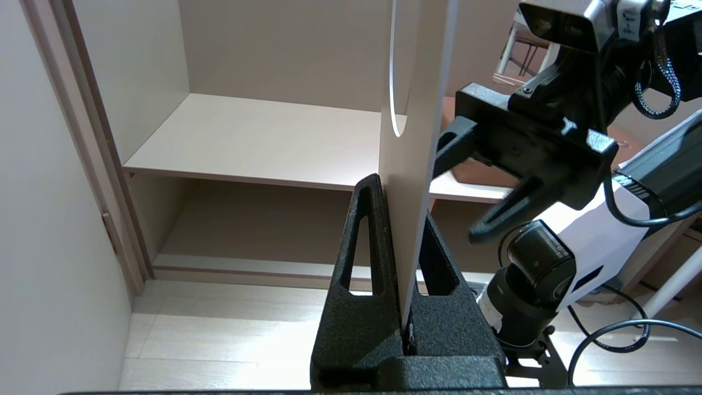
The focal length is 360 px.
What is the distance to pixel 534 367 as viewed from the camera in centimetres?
45.8

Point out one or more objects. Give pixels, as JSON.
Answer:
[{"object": "sign", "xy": [408, 219]}]

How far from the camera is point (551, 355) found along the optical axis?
0.464 metres

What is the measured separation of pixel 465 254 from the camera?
117.5 cm
